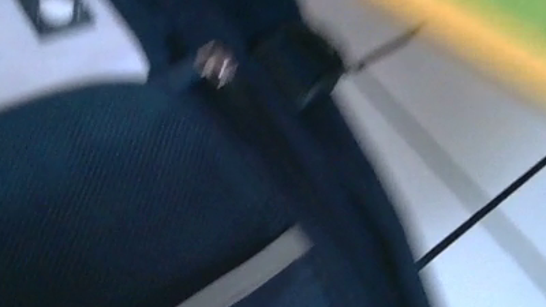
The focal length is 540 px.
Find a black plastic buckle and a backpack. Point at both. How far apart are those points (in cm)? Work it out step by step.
Black plastic buckle: pixel (300, 60), depth ≈ 22.1 cm
Backpack: pixel (82, 180), depth ≈ 17.7 cm
Difference in the image plane ≈ 9.3 cm
Depth difference = 22.1 - 17.7 = 4.4 cm
Straight-line distance = √(difference in the image plane² + depth difference²) = √(9.3² + 4.4²) = 10.3 cm
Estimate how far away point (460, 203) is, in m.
0.264
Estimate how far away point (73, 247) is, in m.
0.167
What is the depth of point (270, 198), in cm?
18.7
